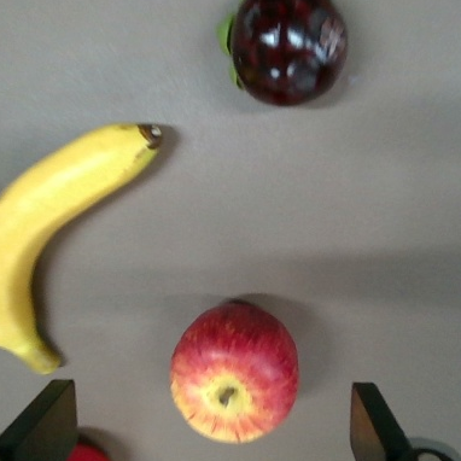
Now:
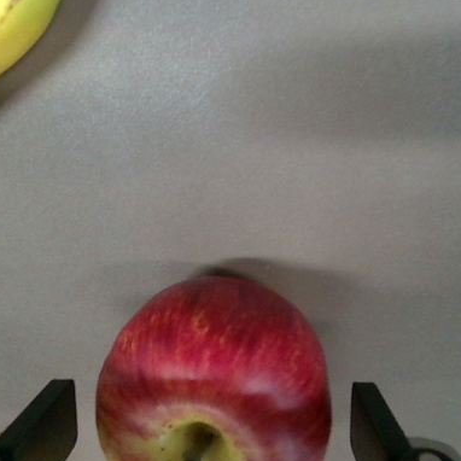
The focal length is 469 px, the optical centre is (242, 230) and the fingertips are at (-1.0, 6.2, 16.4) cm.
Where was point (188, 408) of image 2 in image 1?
[223, 371]
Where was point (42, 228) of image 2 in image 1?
[130, 274]
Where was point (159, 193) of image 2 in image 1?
[203, 255]
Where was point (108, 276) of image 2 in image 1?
[168, 303]
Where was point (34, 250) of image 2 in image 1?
[123, 286]
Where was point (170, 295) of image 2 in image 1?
[212, 312]
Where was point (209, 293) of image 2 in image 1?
[233, 312]
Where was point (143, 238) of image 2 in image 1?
[191, 280]
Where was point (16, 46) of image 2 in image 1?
[131, 177]
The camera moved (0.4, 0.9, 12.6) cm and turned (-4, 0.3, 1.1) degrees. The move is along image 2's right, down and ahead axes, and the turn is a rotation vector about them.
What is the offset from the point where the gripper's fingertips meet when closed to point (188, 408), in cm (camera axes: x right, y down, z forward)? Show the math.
Match in image 1: (223, 371)
Lens distortion: small
Corrected for the turn = (223, 371) rotated by (4, -0.3, -1.1) degrees = (223, 336)
Disparity in y = 336 - 408 = -72 px
Pixels from centre = 336 - 230 = 106 px
Depth = (focal length * move down - pixels from centre * move ahead) / disparity = (469 * 0.9 - 106 * 12.6) / (-72) = (422.1 - 1335.6) / (-72) = -913.5 / (-72) = 12.7 cm
Right of the camera = (x - centre x) * depth / focal length = (188 - 242) * 12.7 / 469 = -1.5 cm
Down from the camera = (y - centre y) * depth / focal length = (408 - 230) * 12.7 / 469 = 4.8 cm
Offset = (right, down, depth) - fingertips = (-1.5, 4.8, 12.7) - (-1.0, 6.2, 16.4) = (-0.5, -1.4, -3.7) cm
Between the fingers? maybe
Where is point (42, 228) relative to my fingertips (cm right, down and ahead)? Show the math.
Match in image 1: (130, 274)
Lens distortion: small
Corrected for the turn = (130, 274) rotated by (4, -0.3, -1.1) degrees = (128, 243)
Disparity in x = 128 - 42 = 86 px
Pixels from centre = 128 - 242 = -114 px
Depth = (focal length * move right - pixels from centre * move ahead) / disparity = (469 * 0.4 - (-114) * 12.6) / 86 = (187.6 - (-1436.4)) / 86 = 1624 / 86 = 18.9 cm
Right of the camera = (x - centre x) * depth / focal length = (42 - 242) * 18.9 / 469 = -8.1 cm
Down from the camera = (y - centre y) * depth / focal length = (228 - 230) * 18.9 / 469 = -0.1 cm
Offset = (right, down, depth) - fingertips = (-8.1, -0.1, 18.9) - (-1.0, 6.2, 16.4) = (-7.1, -6.3, 2.5) cm
Between the fingers? no
